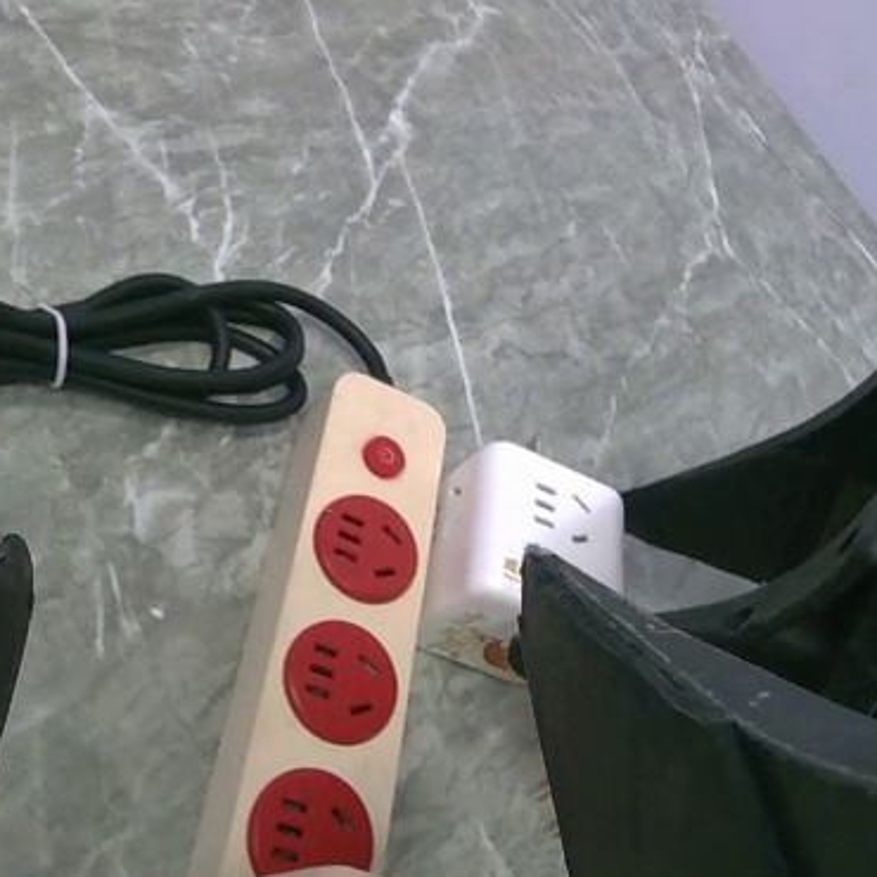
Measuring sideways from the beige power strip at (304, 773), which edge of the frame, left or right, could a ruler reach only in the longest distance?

right

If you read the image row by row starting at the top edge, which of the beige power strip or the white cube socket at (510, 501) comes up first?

the white cube socket

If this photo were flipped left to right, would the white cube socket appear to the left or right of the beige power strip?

left

